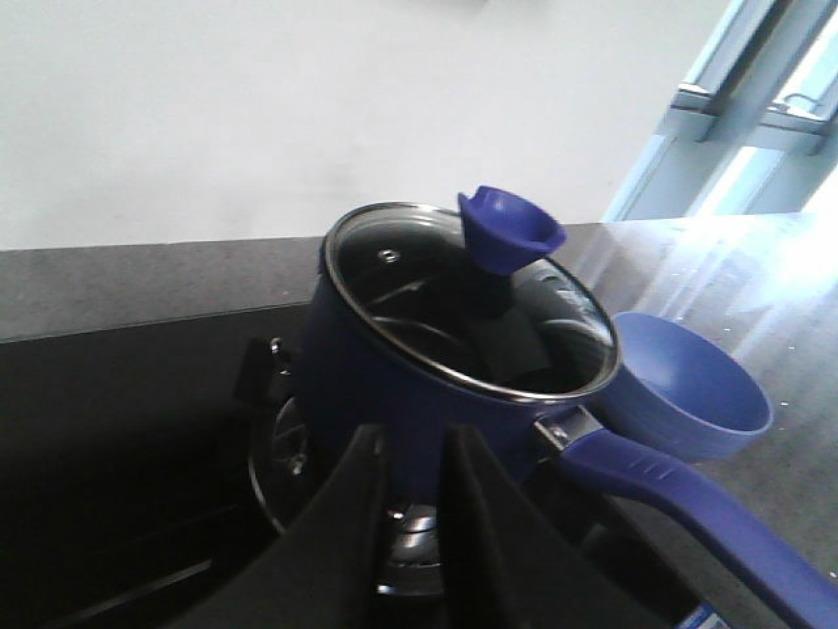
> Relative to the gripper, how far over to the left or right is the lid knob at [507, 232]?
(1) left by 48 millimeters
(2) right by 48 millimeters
(2) right by 48 millimeters
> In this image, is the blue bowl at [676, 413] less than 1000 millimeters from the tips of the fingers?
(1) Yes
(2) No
(1) Yes
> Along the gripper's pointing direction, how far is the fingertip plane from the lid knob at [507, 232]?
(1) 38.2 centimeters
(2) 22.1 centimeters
(2) 22.1 centimeters
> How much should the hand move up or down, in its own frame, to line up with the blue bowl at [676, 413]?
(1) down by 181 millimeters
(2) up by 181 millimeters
(1) down by 181 millimeters
